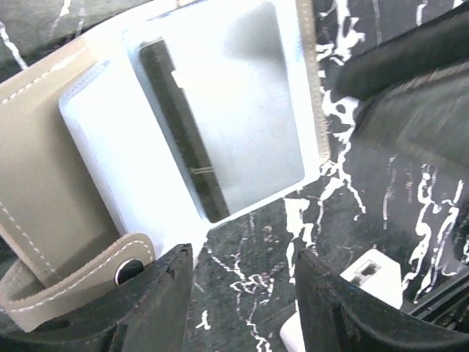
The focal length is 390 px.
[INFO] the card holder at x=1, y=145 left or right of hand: Left
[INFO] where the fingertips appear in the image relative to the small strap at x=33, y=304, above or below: Above
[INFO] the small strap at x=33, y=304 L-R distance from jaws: 6 centimeters left
